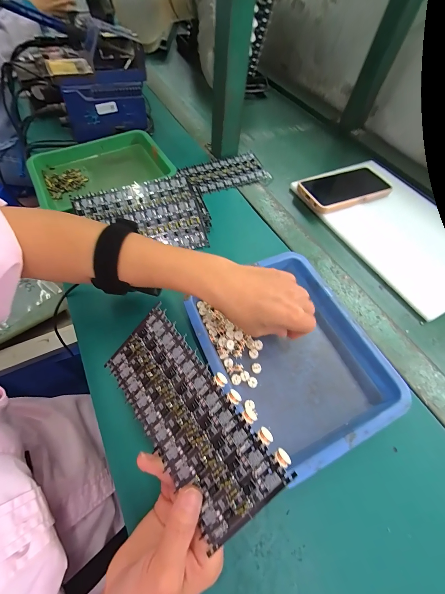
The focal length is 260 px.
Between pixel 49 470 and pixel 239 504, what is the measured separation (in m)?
0.241

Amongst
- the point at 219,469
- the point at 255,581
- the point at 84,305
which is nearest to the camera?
the point at 219,469

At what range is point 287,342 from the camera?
0.960 ft

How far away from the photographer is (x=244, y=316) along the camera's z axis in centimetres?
22.6

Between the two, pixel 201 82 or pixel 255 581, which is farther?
pixel 201 82

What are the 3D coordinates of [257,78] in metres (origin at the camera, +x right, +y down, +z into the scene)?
(0.098, -0.610, 0.715)

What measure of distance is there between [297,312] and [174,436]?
5.64 inches

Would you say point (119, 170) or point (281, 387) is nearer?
point (281, 387)

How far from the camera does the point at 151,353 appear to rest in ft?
0.724

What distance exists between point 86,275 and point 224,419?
0.553 feet

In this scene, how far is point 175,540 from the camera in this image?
0.162m

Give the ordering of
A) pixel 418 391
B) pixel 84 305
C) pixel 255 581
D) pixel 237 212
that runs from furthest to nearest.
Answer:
pixel 237 212 > pixel 84 305 > pixel 418 391 > pixel 255 581

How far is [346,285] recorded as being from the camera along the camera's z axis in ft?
1.170

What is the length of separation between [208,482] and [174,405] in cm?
5.7

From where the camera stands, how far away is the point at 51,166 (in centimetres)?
46.4

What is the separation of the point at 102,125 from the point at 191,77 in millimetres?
455

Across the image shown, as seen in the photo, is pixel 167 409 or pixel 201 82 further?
pixel 201 82

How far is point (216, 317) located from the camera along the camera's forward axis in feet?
0.983

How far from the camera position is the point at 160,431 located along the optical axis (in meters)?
0.202

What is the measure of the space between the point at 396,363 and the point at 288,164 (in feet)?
1.565

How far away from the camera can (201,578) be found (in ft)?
0.539

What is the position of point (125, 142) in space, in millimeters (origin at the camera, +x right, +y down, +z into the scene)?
(-189, -302, 501)

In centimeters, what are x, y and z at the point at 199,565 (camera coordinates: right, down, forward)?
(-1.5, 17.3, 16.5)
